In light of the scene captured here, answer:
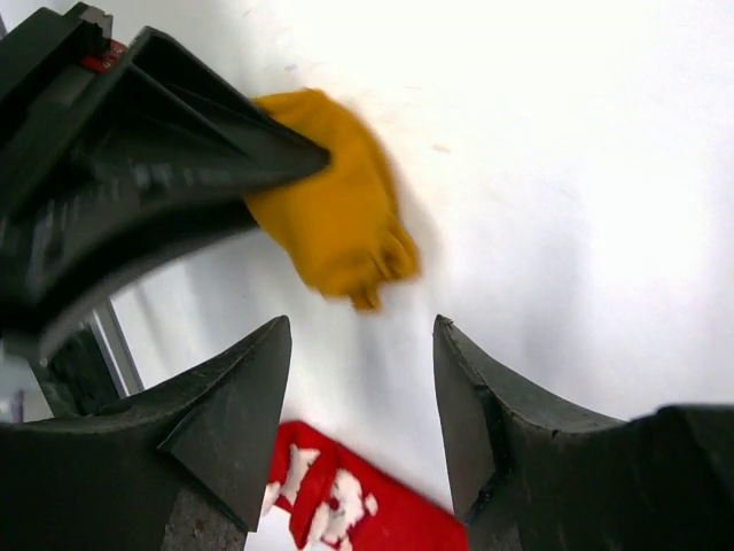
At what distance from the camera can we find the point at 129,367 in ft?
1.059

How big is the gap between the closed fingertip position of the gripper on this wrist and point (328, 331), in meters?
0.105

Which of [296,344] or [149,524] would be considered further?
[296,344]

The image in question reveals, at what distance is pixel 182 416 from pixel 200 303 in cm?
21.8

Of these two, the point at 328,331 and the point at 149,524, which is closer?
the point at 149,524

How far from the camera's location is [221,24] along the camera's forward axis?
0.685 feet

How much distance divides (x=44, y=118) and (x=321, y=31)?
0.392 ft

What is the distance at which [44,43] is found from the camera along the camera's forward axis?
128 millimetres

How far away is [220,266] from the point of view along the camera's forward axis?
261 mm

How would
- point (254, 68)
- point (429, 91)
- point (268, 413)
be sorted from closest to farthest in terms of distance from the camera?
point (268, 413)
point (429, 91)
point (254, 68)

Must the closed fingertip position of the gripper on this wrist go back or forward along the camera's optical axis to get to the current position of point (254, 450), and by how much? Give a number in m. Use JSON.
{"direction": "back", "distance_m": 0.042}

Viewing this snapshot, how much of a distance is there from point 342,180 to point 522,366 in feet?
0.409

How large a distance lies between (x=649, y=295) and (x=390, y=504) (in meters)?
0.186

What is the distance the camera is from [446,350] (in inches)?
4.66

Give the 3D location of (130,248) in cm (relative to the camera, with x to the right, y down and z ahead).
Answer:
(-8.6, -0.9, 15.6)

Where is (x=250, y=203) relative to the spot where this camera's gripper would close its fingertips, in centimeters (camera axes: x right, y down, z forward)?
(-4.6, -4.7, 3.4)

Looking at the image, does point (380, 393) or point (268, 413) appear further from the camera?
point (380, 393)

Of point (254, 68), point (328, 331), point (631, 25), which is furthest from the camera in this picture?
point (328, 331)

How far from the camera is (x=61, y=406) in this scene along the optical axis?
351 mm

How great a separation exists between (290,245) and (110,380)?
23.8 cm

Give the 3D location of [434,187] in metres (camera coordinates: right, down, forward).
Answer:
(0.026, -0.038, 0.204)

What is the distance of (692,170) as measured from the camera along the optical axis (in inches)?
6.64

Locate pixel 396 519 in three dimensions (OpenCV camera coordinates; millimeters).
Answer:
(12, 149, 271)

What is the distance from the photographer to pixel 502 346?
22.0 cm

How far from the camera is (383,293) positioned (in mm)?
231

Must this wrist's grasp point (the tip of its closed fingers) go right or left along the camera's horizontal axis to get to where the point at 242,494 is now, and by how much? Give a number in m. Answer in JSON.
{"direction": "left", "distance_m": 0.024}

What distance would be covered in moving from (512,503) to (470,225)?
15.3 cm
